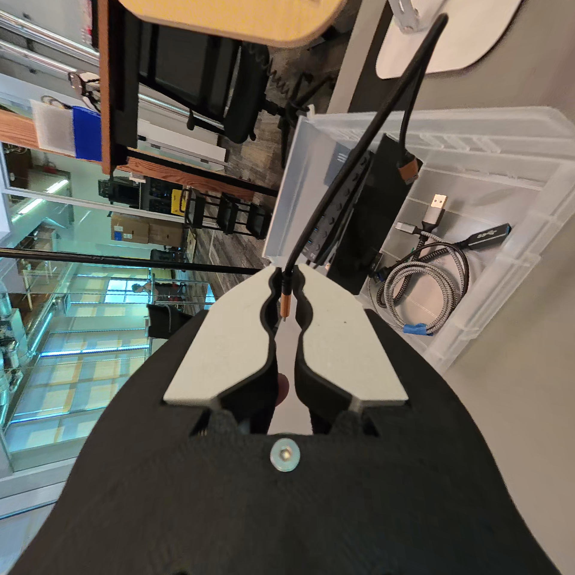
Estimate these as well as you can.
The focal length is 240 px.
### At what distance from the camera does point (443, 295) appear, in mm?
258

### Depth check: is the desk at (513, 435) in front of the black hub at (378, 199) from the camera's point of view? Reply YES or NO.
YES

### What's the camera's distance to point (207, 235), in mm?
4453

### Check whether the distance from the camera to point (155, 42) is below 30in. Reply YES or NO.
NO

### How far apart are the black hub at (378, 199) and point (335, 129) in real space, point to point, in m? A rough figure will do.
0.11

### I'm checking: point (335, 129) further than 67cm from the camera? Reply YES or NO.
NO

